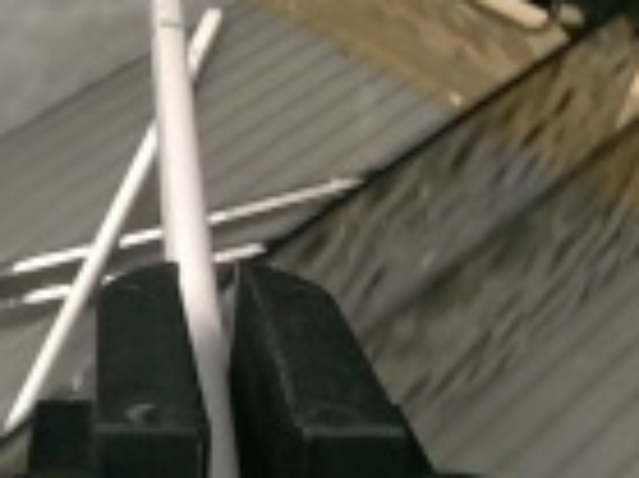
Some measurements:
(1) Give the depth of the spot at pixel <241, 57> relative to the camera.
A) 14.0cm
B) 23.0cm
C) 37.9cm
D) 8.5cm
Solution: C
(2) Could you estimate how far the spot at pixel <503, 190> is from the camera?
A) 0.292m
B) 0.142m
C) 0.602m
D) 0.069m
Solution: A
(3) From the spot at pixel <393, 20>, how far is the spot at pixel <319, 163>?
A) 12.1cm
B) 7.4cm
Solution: B
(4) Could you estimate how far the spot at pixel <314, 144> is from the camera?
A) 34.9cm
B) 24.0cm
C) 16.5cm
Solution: A
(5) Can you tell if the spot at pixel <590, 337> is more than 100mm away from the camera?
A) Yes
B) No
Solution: A
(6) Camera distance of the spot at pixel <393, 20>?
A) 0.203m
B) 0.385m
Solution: B
